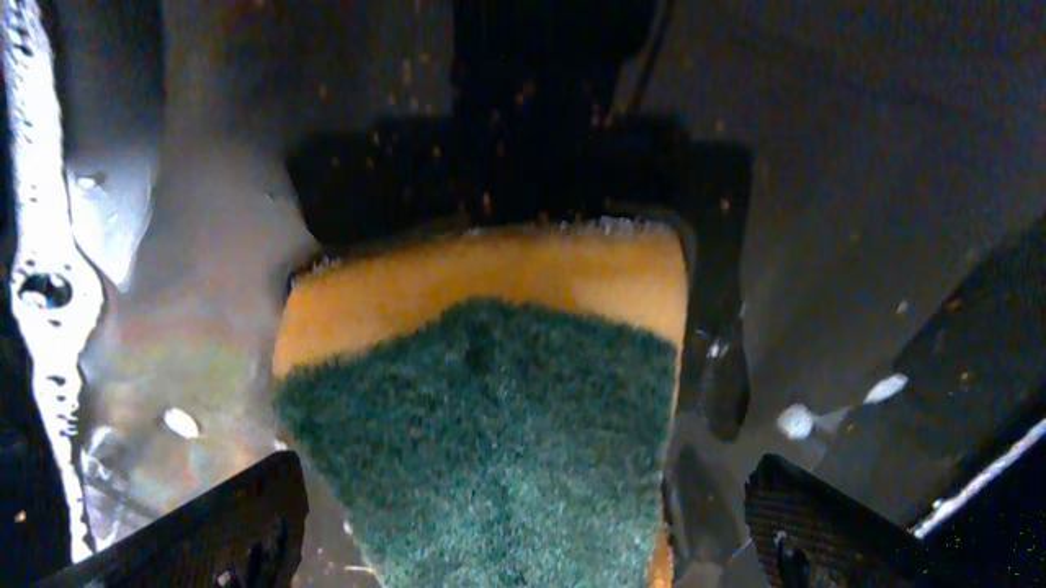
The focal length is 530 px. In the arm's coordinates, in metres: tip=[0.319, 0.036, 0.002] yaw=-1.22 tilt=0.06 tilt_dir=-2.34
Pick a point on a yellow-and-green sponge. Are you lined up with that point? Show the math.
Yellow-and-green sponge: pixel (489, 407)
Going straight down, the gripper lands at: (522, 482)
Offset right in the image ≈ -0.005 m
Offset up in the image ≈ 0.024 m
Image right, in the arm's axes = (cos(yaw), sin(yaw)) = (cos(-1.22), sin(-1.22)) = (0.344, -0.939)
Image up, in the arm's axes = (-sin(yaw), cos(yaw)) = (0.939, 0.344)
Move = offset right × image right + offset up × image up = -0.005 × (0.344, -0.939) + 0.024 × (0.939, 0.344) = (0.021, 0.013) m
New position = tip + move = (0.319, 0.036) + (0.021, 0.013) = (0.340, 0.049) m
Distance to move = √(0.021² + 0.013²) = 0.025 m
Lined up (within 0.02 m)? 0.025 ≥ 0.02, so no
